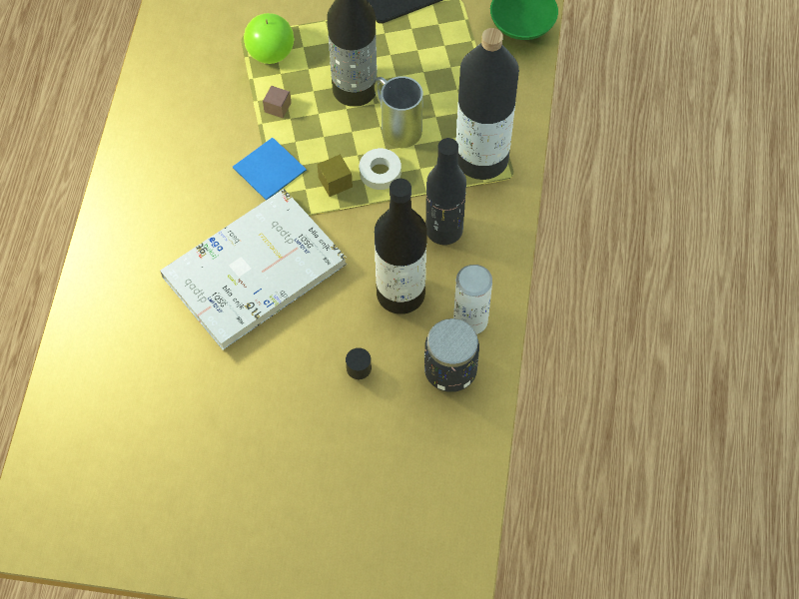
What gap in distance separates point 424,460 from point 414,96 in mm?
607

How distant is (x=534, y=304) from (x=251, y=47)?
0.943 metres

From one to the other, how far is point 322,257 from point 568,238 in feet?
3.309

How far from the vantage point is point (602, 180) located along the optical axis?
3.160m

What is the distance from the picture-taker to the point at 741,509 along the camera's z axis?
2795 mm

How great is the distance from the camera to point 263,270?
2.199 metres

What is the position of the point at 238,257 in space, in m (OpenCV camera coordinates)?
(-0.251, -0.066, 2.210)

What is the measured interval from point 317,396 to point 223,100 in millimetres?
571

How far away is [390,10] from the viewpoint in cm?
245.8

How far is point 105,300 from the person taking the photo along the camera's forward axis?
2.202 meters

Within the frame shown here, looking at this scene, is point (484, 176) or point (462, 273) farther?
point (484, 176)

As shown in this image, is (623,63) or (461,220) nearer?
(461,220)

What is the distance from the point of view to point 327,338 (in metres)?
2.170

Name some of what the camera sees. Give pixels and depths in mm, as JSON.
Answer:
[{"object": "cap", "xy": [359, 363], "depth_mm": 2115}, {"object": "block", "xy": [335, 175], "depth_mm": 2258}]

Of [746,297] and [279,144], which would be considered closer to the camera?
[279,144]

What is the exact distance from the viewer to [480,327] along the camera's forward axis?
215.4cm

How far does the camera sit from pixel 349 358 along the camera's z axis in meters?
2.119

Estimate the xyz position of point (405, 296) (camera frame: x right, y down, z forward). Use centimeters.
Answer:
(1.0, -0.5, 213.9)
